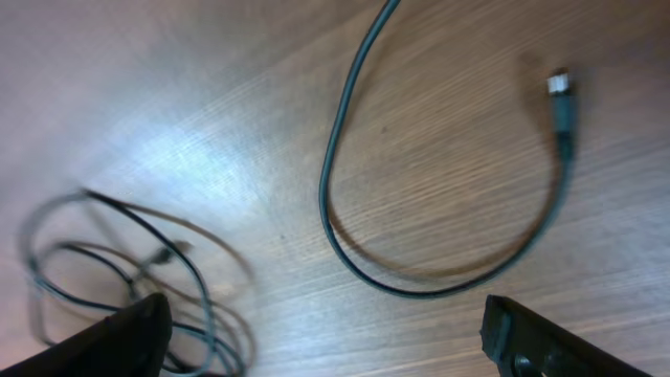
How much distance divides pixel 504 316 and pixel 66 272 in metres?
0.435

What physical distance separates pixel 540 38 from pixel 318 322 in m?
0.261

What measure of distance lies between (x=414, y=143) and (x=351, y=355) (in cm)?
19.8

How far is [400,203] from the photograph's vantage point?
0.238m

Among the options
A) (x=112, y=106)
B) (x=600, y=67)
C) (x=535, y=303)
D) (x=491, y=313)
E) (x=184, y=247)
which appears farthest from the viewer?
(x=184, y=247)

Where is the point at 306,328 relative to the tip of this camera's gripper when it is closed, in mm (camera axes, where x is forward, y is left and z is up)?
(208, 22, -91)

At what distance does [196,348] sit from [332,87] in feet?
0.998

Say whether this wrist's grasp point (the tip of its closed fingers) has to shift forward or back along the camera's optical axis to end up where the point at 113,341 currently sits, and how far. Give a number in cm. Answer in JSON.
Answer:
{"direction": "back", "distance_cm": 2.5}

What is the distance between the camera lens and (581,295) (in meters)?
0.228

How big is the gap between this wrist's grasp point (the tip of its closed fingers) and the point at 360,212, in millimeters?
156

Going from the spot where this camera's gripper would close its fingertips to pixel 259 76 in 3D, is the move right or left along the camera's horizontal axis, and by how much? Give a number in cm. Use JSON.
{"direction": "left", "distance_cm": 4.9}

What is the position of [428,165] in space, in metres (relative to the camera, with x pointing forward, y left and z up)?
(0.223, -0.064, 0.014)

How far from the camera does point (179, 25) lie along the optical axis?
0.762 ft

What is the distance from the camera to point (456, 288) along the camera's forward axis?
25.0 cm

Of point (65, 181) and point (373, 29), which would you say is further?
point (65, 181)

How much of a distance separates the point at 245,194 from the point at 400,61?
0.494ft

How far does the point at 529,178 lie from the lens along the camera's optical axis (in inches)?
8.28

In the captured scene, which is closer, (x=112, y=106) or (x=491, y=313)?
(x=491, y=313)

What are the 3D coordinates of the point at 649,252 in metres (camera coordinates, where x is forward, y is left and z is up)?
(0.208, -0.197, -0.040)

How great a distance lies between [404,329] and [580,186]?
16.4 centimetres

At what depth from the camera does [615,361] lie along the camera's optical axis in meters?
0.061

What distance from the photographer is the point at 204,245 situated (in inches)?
11.74

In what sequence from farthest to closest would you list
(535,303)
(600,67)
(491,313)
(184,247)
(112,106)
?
(184,247), (112,106), (535,303), (600,67), (491,313)

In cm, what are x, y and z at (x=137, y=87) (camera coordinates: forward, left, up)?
(25.8, 14.8, 7.7)

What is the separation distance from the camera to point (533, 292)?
0.776 feet

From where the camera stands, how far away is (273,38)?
0.219 meters
